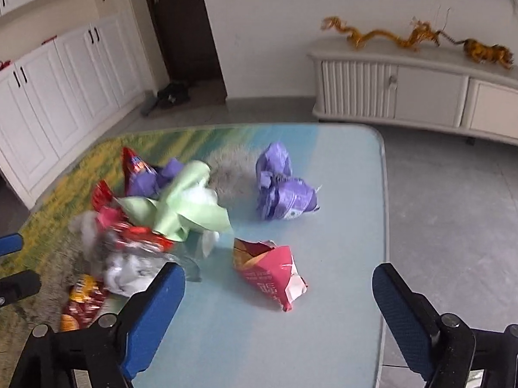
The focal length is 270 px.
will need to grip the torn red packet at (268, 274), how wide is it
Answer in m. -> That'd be about 0.040 meters.
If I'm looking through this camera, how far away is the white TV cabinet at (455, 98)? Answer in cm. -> The depth is 80.6 centimeters.
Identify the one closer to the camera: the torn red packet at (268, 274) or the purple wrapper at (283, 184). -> Going with the torn red packet.
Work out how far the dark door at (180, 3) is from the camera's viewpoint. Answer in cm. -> About 167.3 centimeters.
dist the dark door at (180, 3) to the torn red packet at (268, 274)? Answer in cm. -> About 237.6 centimeters apart.
